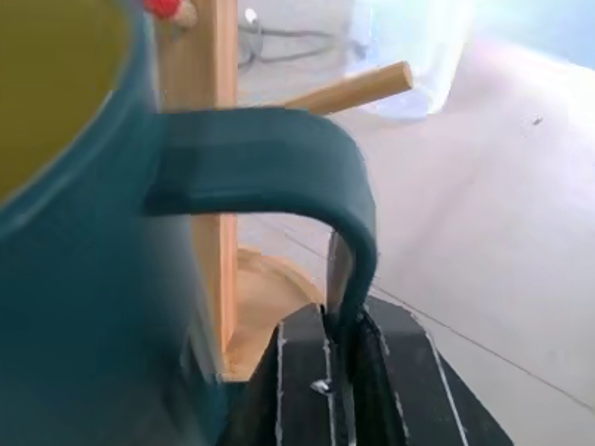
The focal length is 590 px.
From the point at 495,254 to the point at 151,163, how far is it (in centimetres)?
31.1

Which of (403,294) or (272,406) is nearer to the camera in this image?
(272,406)

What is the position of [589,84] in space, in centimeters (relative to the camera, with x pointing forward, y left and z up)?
(56.6, -27.7, 13.1)

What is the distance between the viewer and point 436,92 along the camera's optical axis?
0.478 metres

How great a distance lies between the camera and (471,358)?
286 mm

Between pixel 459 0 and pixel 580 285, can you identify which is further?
pixel 459 0

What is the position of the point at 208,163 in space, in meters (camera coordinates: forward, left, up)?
(0.070, 0.011, 0.007)

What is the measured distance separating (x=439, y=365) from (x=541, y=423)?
22.3 cm

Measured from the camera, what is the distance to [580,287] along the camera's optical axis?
0.337 m

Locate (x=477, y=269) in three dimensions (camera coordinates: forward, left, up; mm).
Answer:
(335, -103, -27)

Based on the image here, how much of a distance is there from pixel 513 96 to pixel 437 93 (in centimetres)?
8.4

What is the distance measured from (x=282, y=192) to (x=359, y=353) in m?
0.027

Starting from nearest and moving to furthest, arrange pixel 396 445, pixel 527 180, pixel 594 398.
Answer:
pixel 396 445 < pixel 594 398 < pixel 527 180

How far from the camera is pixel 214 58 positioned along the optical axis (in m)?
0.193

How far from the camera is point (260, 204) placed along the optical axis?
0.068 metres

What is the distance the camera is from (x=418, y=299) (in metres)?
0.312

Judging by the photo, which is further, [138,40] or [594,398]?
[594,398]

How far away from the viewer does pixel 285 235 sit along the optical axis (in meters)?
0.350

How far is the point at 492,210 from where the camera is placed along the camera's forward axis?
382mm

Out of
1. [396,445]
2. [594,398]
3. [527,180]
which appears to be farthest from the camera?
[527,180]

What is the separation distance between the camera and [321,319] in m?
0.084

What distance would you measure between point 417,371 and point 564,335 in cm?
26.8

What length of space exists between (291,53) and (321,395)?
0.487 m
